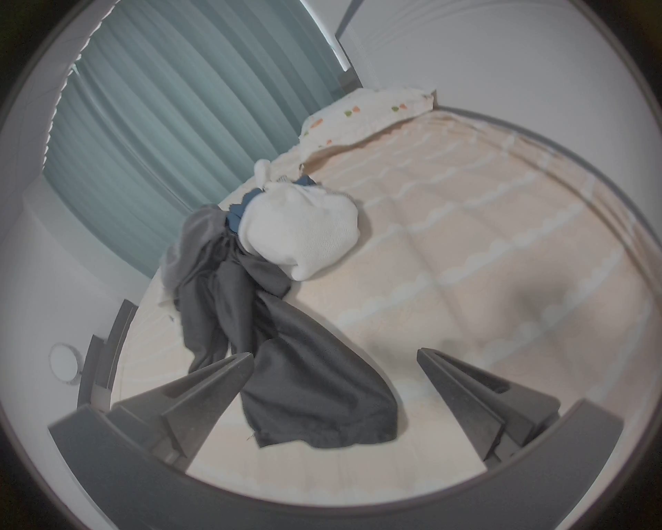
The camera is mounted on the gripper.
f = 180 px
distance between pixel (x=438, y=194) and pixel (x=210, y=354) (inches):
15.3
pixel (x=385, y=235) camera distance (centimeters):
21.0
